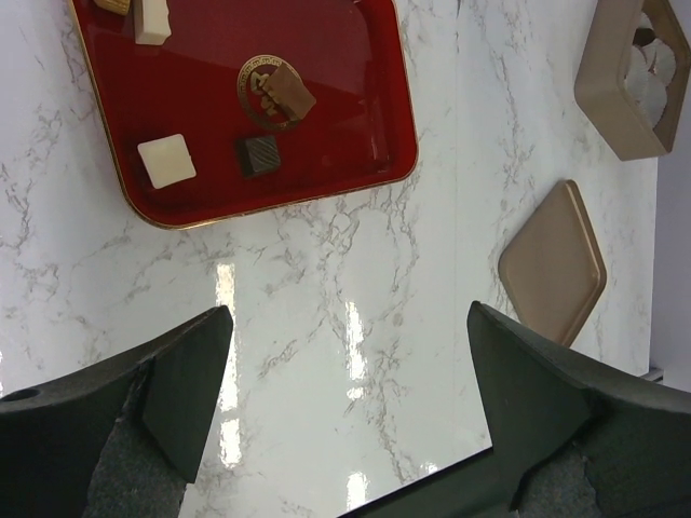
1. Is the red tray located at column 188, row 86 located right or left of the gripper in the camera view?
left
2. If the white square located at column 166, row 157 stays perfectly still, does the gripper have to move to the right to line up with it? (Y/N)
N
